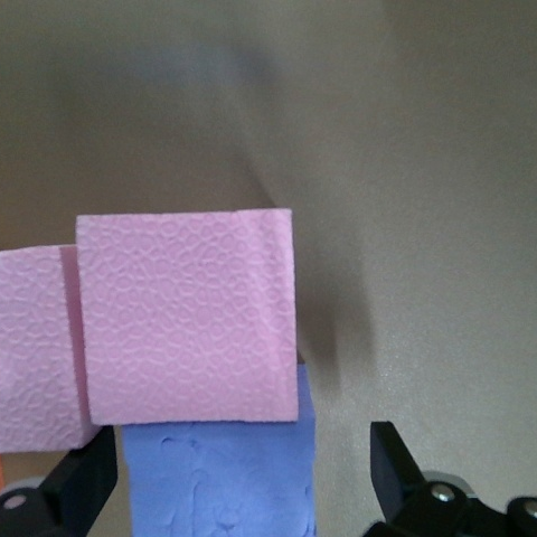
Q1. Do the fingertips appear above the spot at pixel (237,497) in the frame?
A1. Yes.

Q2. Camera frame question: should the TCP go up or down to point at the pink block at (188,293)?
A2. Should be up.

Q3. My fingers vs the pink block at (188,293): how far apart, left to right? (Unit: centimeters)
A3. 1.3 centimeters to the left to line up with the pink block at (188,293).

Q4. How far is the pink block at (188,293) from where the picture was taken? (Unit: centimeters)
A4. 12.0 centimeters from the camera.

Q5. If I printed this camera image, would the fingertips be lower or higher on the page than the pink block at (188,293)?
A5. The fingertips are lower in the camera image.

